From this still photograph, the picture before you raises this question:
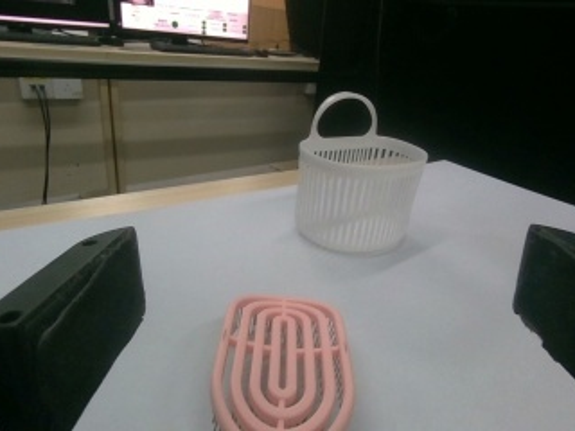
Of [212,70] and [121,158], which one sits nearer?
[212,70]

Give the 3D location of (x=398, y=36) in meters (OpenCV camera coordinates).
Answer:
(0.403, -0.652, 1.415)

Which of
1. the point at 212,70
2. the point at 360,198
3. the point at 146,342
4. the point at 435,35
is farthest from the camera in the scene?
the point at 435,35

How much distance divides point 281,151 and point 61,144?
3.089 feet

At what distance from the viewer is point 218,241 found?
385 millimetres

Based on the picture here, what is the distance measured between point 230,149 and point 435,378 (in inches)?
62.07

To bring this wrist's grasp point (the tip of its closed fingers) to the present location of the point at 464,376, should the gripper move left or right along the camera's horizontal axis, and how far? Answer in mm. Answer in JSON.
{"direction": "right", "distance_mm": 108}

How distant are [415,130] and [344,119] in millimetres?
275

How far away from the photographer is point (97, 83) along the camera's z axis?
132.1cm

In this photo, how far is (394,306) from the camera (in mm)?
320

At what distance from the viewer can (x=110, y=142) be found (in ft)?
4.67

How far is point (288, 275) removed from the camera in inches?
13.58

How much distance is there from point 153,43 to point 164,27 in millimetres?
126

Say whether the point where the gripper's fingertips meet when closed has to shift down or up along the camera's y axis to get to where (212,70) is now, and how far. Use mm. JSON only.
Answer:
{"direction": "up", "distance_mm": 440}

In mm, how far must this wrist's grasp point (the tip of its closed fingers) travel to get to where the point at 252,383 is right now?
115

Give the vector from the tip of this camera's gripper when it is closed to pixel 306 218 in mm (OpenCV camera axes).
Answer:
(9, -5, 278)

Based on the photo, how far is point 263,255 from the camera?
369 millimetres

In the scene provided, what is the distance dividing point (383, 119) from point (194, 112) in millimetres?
751

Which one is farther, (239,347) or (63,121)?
(63,121)

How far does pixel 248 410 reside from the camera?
0.18 meters

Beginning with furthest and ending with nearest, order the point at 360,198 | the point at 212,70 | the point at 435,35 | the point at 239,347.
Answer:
the point at 435,35, the point at 212,70, the point at 360,198, the point at 239,347

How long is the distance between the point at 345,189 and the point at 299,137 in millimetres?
1621

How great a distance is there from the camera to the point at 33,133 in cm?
125.9

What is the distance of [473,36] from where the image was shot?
120.8cm

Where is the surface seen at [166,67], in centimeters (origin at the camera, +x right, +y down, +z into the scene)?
(-33.0, -40.4, 106.0)

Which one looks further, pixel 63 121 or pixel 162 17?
pixel 162 17

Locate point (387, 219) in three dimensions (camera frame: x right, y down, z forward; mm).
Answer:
(96, 4, 376)
